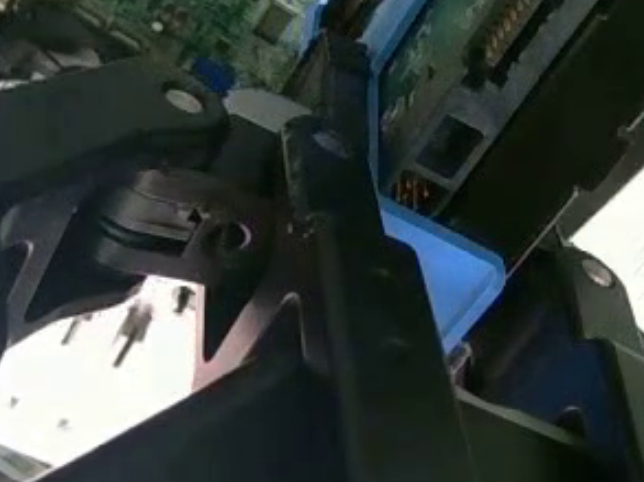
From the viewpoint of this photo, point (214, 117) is 10.9 centimeters away.
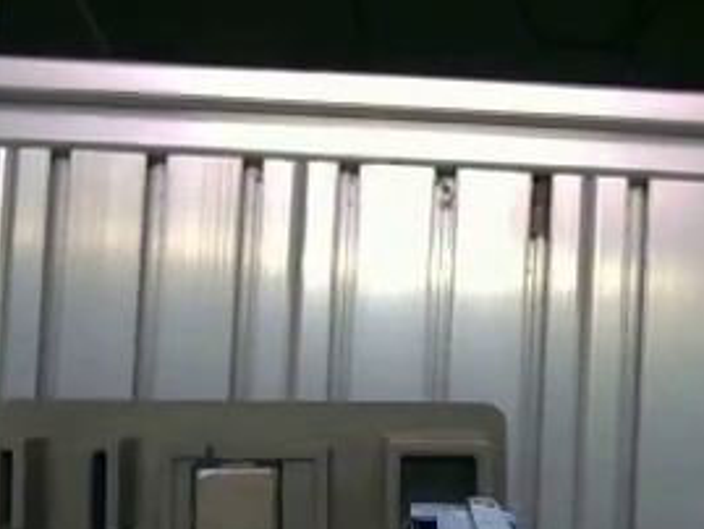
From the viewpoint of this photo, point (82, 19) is 130.8 centimeters away.
